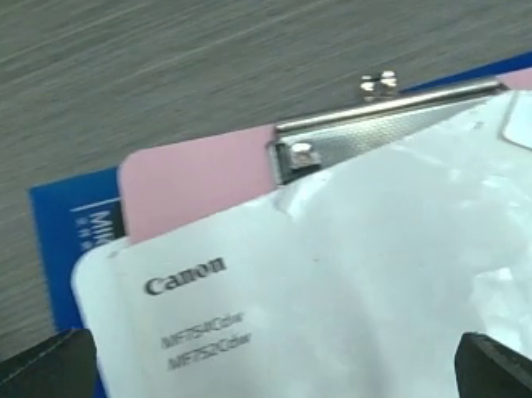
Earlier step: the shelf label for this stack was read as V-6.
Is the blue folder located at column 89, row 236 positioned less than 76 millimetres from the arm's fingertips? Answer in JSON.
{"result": false}
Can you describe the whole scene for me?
A pink clipboard with a silver metal clip rests on a grey wood-grain surface, with a flat blue item that has white printing underneath it. A glossy white sheet or packet with Canon printed on it covers much of the clipboard. Two dark gripper fingertips show at the lower left and lower right edges.
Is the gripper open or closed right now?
The gripper is open.
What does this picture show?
A white Canon-branded sheet or packet lies on a pink clipboard with a metal clip, on top of a blue item on a grey wood-grain surface.
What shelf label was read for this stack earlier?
The shelf label was V-6.
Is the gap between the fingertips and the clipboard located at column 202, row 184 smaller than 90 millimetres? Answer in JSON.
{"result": false}
